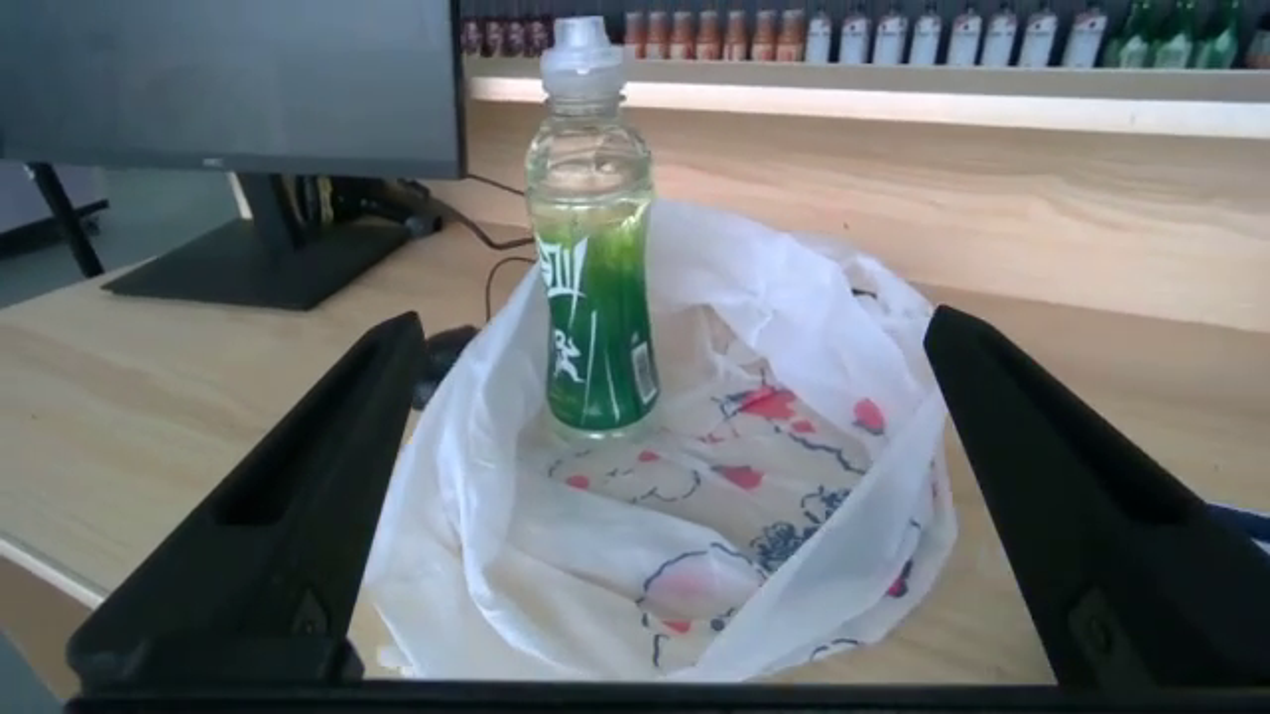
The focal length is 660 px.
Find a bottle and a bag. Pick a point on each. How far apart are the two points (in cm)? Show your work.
Bottle: at (594, 258), depth ≈ 33.3 cm
Bag: at (794, 516), depth ≈ 34.9 cm
Offset across the image ≈ 17.0 cm
Depth offset = 34.9 − 33.3 = 1.6 cm
Total distance = √(offset across the image² + depth offset²) = √(17.0² + 1.6²) = 17.1 cm
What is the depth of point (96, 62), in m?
0.589
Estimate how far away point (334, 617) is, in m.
0.085
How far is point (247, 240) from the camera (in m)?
0.701
